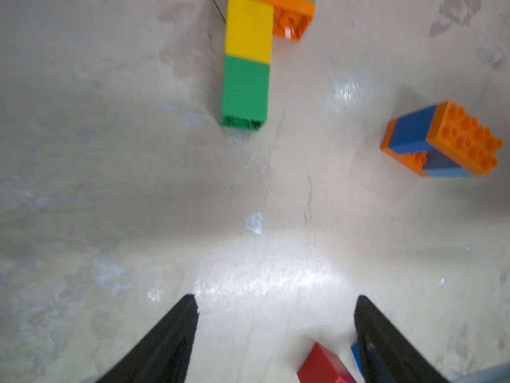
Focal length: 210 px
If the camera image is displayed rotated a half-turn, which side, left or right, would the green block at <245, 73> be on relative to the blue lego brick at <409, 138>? right
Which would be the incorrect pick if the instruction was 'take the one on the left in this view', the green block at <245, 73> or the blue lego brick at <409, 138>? the blue lego brick
